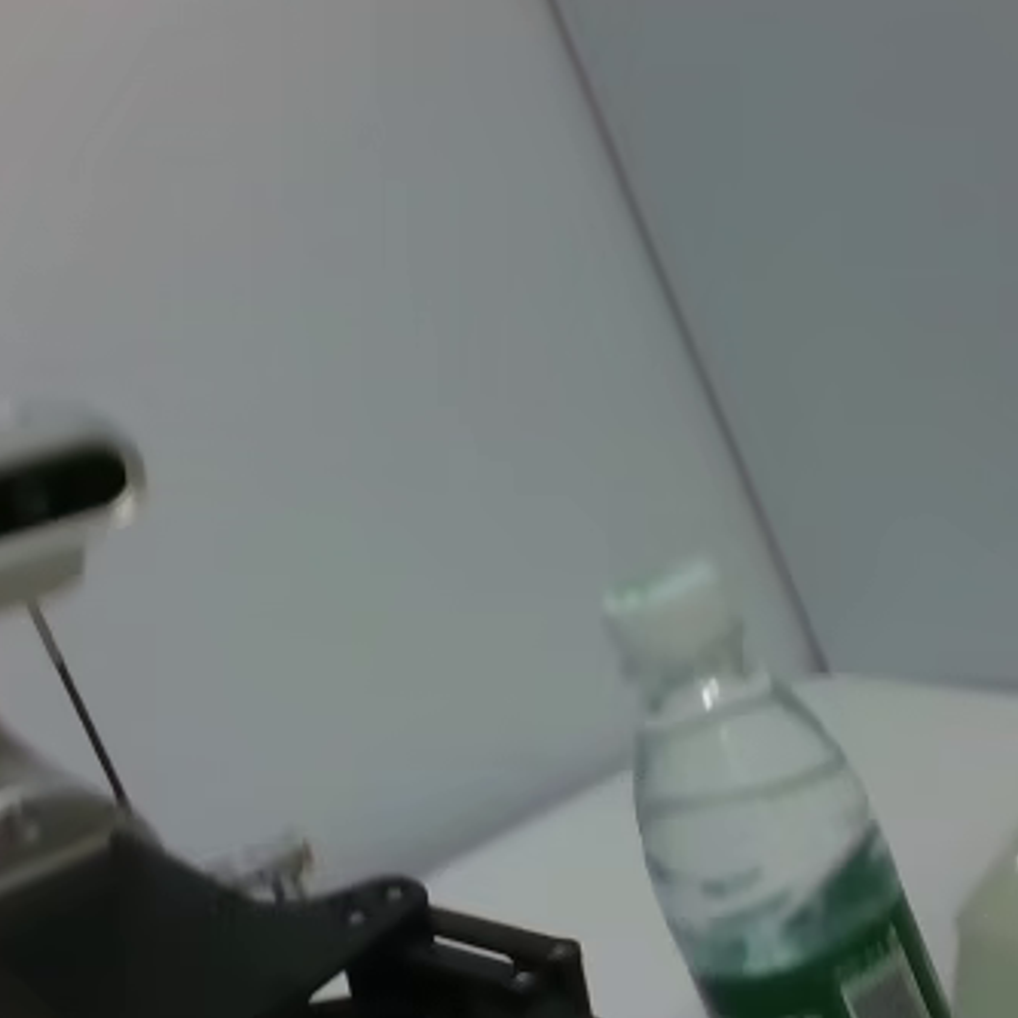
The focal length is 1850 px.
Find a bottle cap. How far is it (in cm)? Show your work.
Pixel: (664, 619)
Endpoints: (614, 644), (726, 595)
Size in the image = √((726 − 614)² + (644 − 595)²) = 122 px
True size ≈ 3.0 cm
Distance from the camera = focal length × true size ÷ size in the image = 1850 × 3.0 ÷ 122 = 45.5 cm
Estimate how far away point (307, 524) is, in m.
0.902
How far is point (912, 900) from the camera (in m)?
0.670
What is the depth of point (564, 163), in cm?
93.5
